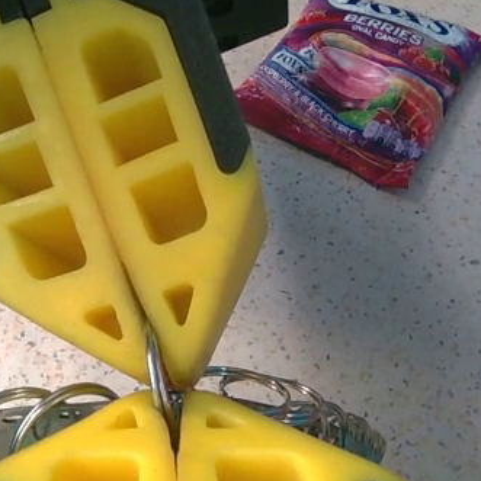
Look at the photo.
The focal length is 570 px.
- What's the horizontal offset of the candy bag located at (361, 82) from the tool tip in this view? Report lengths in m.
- Right 0.117 m.
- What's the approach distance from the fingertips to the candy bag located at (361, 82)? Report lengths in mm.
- 290 mm.
